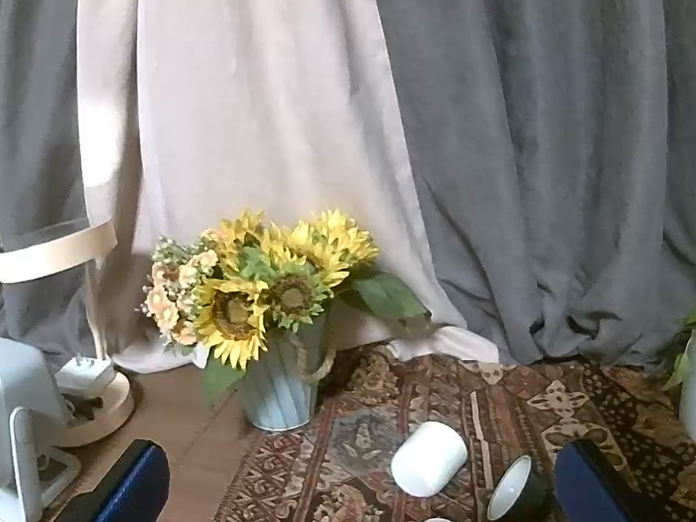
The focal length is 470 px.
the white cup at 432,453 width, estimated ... 0.09 meters
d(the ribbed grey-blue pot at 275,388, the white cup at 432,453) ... 0.21 meters
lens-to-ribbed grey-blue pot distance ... 0.56 meters
